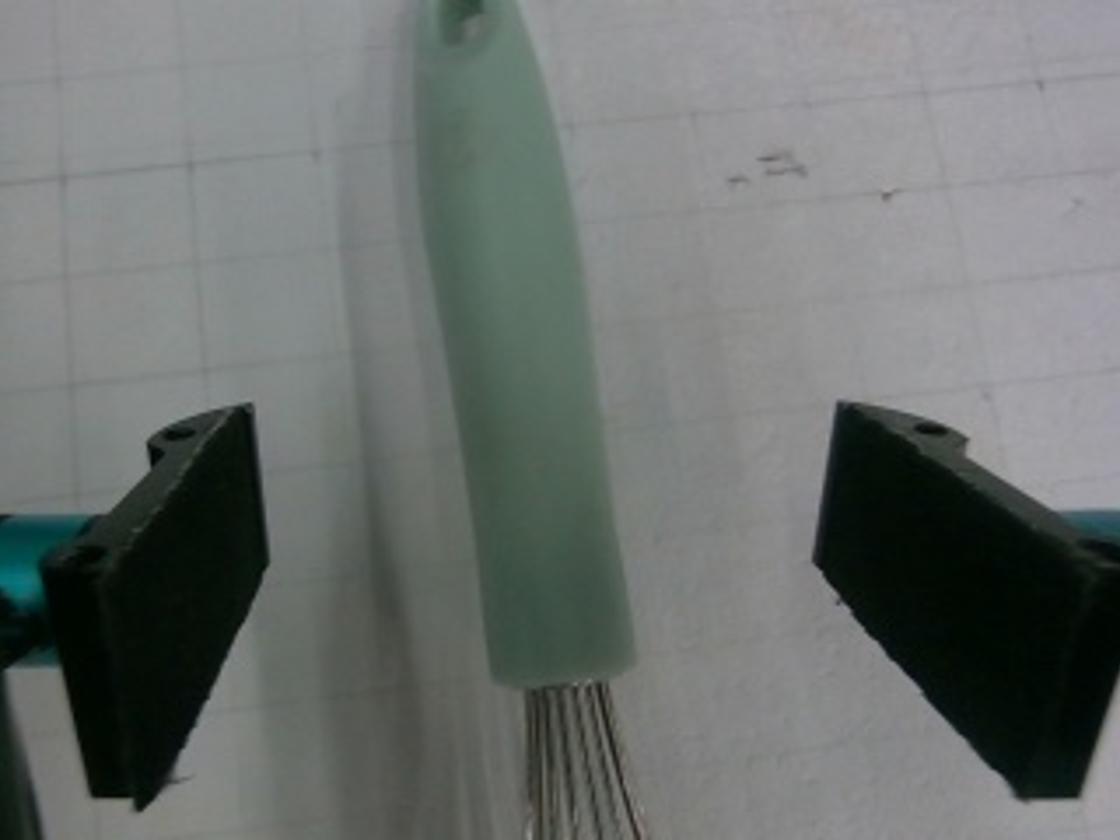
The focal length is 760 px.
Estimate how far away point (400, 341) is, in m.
0.14
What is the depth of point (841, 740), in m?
0.13
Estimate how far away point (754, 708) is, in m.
0.13
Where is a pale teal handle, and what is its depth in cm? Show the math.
Pixel: (495, 194)
Endpoints: (450, 349), (585, 328)
Size in the image = √((585 − 450)² + (349 − 328)²) = 137 px
Physical size ≈ 2.1 cm
Depth = focal length × physical size / size in the image = 760 × 2.1 / 137 = 11.6 cm
